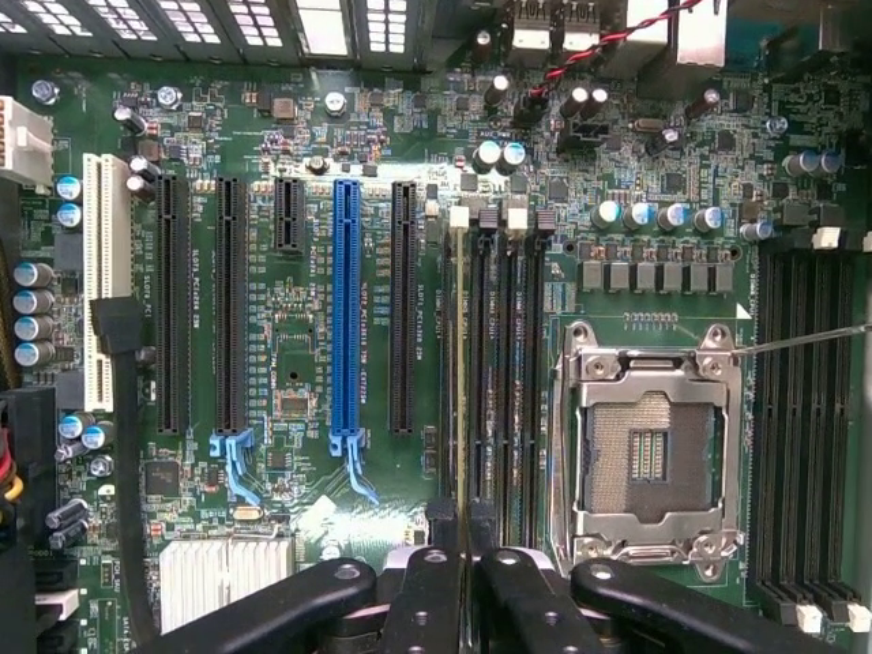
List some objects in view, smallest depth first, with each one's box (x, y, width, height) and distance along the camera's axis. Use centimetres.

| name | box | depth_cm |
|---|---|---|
| black cable | [91, 297, 68, 349] | 17.3 |
| silver metal heatsink | [159, 540, 134, 94] | 18.8 |
| green motherboard | [19, 57, 849, 597] | 19.9 |

